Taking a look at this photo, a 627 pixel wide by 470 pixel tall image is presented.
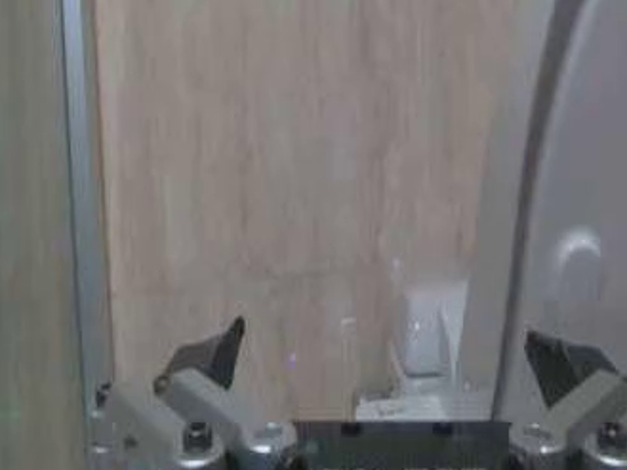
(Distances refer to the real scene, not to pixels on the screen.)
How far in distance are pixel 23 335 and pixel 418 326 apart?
0.437 metres

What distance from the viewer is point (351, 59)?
85.6 cm

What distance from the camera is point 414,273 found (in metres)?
0.874

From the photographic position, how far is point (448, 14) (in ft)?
2.801

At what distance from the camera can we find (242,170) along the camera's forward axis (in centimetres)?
86.4

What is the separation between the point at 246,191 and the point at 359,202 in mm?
156

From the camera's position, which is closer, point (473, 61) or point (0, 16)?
point (0, 16)

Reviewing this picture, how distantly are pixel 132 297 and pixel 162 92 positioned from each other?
0.214 meters

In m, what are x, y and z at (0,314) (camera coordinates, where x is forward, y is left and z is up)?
(0.668, 0.320, -0.060)

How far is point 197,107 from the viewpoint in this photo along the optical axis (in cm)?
86.0

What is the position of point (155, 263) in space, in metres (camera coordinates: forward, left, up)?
(0.870, 0.216, -0.027)

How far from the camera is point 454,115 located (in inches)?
34.08

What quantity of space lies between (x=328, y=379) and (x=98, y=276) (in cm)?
32.3

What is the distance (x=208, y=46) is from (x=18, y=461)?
17.22 inches

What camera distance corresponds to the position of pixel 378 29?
2.800 feet

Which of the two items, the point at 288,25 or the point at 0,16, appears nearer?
the point at 0,16

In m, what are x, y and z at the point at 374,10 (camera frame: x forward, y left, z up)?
(0.851, -0.084, 0.237)

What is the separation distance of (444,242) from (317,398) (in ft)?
0.789

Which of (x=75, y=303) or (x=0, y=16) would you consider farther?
(x=75, y=303)

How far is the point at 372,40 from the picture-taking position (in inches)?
33.65

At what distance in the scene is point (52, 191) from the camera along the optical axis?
2.535ft
